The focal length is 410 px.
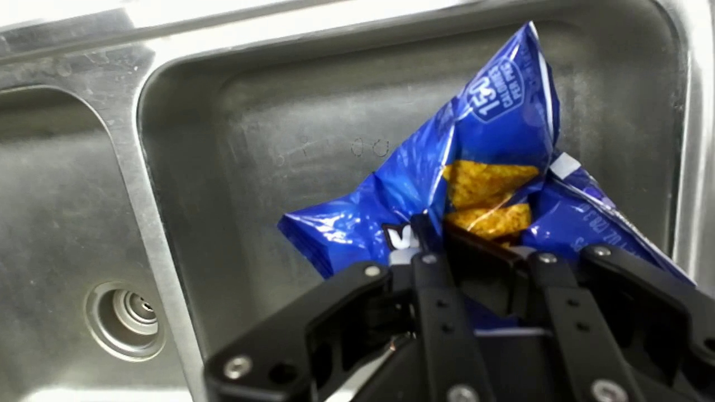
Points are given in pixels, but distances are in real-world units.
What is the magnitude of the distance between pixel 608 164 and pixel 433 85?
0.533 ft

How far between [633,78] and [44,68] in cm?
42.0

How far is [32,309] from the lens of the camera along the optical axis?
54.9 centimetres

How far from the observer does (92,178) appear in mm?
471

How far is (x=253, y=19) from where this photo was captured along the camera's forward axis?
26.2 centimetres

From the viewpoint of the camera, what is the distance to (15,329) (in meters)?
0.564

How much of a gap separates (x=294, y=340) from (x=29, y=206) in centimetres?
56.4

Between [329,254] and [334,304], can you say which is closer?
[334,304]

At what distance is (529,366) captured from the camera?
0.084 meters

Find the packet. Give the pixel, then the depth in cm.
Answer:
(416, 176), 15.6 cm

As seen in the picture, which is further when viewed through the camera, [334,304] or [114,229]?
[114,229]

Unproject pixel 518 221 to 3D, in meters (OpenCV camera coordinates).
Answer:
(0.058, 0.009, 0.151)

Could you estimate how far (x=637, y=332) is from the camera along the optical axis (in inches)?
4.38

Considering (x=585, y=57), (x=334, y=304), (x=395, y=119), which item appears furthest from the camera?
(x=395, y=119)

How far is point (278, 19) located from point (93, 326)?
1.660 feet

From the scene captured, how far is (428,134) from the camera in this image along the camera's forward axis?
0.157m

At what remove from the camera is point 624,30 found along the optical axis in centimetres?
26.2

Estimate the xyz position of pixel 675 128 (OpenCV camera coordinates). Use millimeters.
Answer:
(189, -41, 246)
